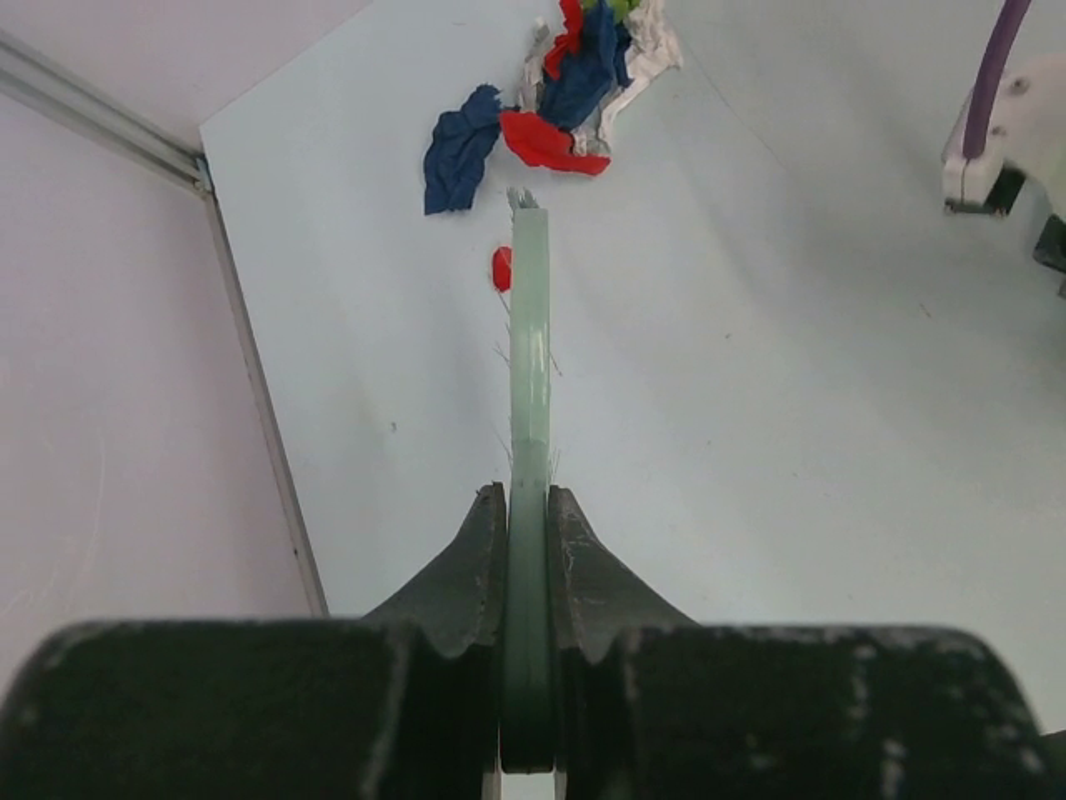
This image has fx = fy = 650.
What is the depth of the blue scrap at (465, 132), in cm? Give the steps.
Real size ≈ 10.4 cm
Opposite edges: (436, 212), (483, 86)
Apparent size = √((483 - 436)² + (212 - 86)²) = 134 px
Depth = focal length × real size / apparent size = 650 × 10.4 / 134 = 50.4 cm
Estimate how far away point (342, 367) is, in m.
0.538
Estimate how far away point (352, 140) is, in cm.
56.6
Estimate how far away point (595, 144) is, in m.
0.483
